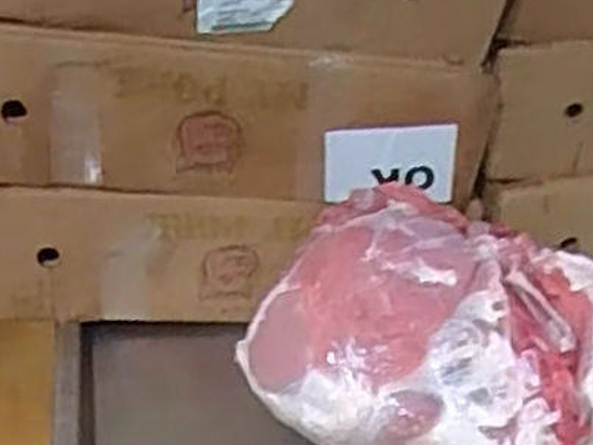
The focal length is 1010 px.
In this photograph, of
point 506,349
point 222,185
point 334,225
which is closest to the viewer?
point 506,349

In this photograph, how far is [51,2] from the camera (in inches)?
38.78

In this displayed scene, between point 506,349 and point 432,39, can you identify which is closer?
point 506,349

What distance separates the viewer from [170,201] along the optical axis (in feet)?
3.519

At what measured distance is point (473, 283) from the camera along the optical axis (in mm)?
902

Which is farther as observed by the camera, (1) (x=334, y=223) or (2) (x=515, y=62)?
(2) (x=515, y=62)

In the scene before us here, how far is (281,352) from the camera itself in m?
0.924

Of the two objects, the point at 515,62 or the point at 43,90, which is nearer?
the point at 43,90

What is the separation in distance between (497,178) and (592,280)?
0.267m

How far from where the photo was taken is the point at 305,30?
0.997m

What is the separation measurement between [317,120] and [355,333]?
0.242 metres

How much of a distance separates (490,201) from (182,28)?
1.344ft

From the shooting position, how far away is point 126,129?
1.007 metres

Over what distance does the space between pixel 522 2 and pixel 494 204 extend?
231mm

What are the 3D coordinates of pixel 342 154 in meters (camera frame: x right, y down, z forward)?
(0.047, -0.070, 1.048)

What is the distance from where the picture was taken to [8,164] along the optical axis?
40.30 inches

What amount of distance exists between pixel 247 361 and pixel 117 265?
23.1 centimetres

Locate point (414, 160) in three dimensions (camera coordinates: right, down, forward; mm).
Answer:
(123, -65, 1060)

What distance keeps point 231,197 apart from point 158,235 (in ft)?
0.302

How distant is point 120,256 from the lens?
1104 mm

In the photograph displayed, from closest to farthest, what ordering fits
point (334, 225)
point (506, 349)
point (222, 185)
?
point (506, 349) < point (334, 225) < point (222, 185)

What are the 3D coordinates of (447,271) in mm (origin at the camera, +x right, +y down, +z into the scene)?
(135, 44, 909)

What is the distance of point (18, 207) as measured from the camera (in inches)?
41.65
